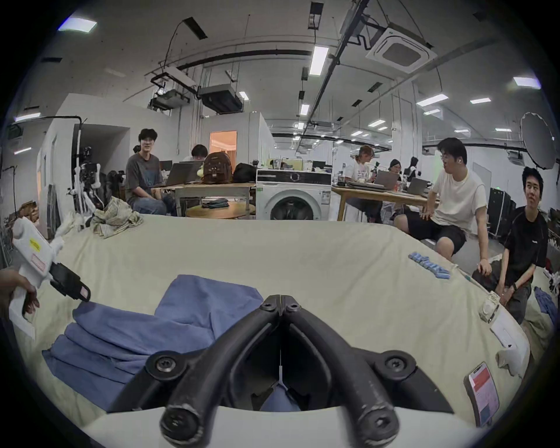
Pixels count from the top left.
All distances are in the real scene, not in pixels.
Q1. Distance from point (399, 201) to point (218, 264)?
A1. Point (399, 201) lies at a distance from point (218, 264) of about 56.4 in.

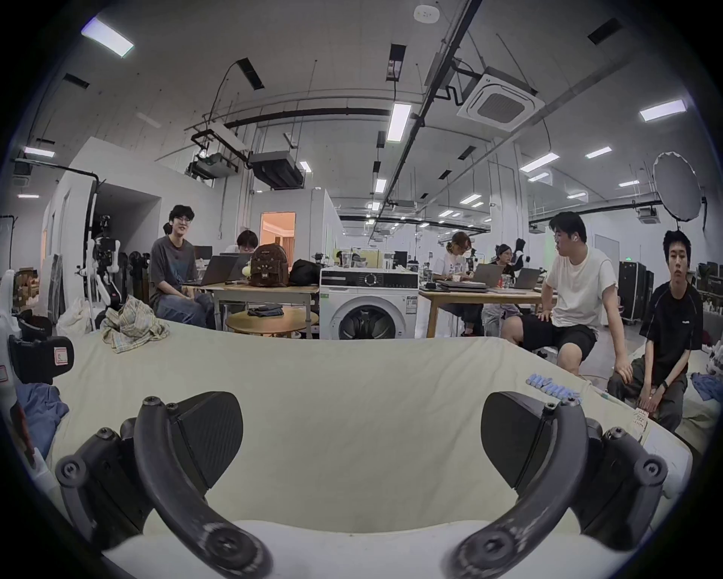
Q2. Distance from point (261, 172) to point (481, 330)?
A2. Point (261, 172) lies at a distance from point (481, 330) of about 223.3 in.

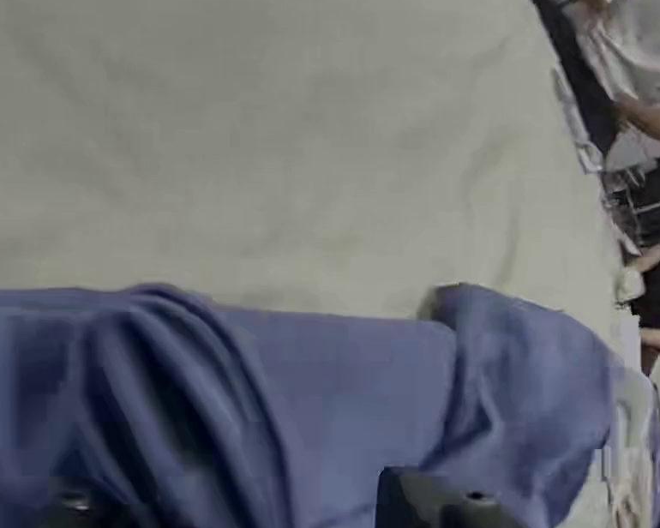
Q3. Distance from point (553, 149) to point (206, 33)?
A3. Point (553, 149) lies at a distance from point (206, 33) of about 20.6 in.

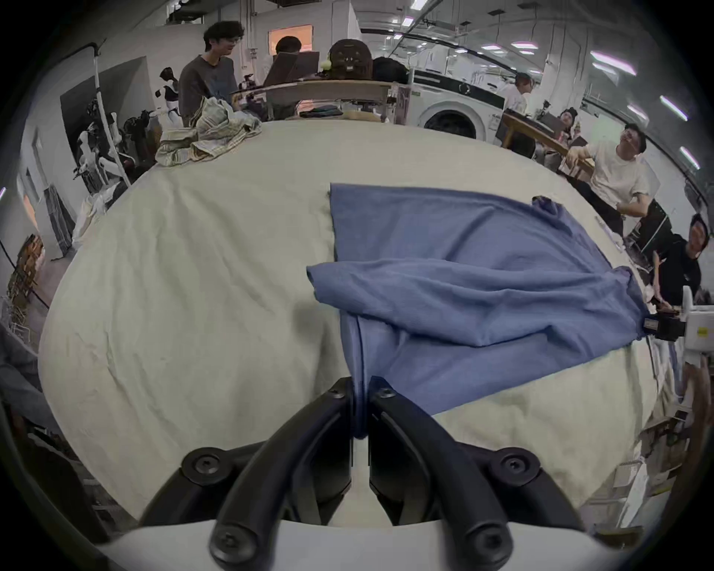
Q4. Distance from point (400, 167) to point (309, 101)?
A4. Point (400, 167) lies at a distance from point (309, 101) of about 70.9 in.

